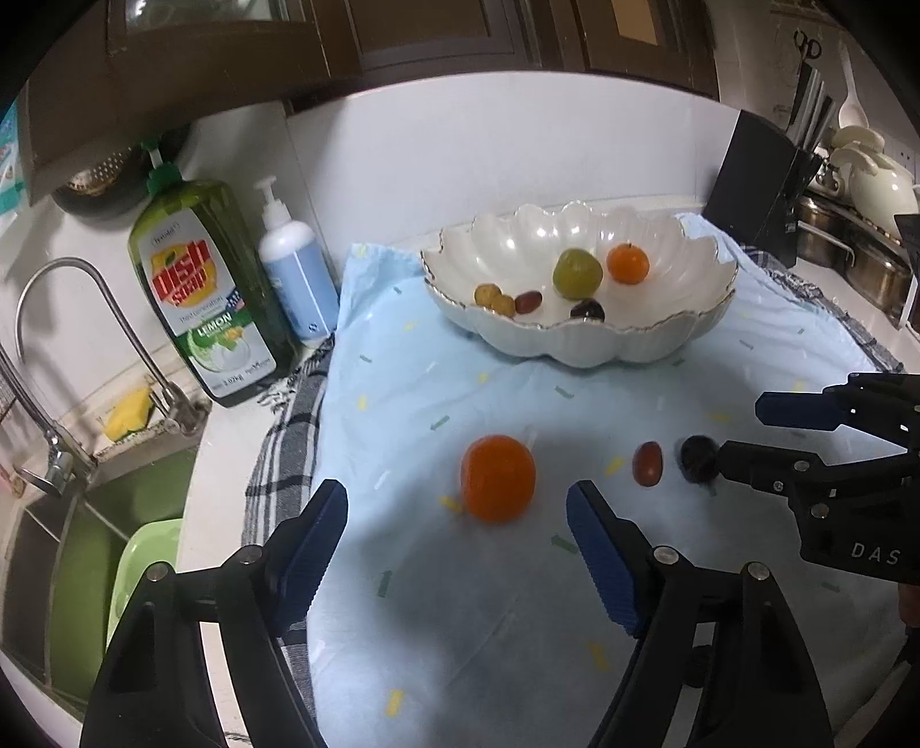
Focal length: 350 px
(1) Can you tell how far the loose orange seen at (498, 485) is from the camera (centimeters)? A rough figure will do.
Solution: Around 17 centimeters.
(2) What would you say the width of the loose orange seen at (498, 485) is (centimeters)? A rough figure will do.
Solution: 4 centimeters, roughly.
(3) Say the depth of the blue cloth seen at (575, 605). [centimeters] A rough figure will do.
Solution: About 14 centimeters.
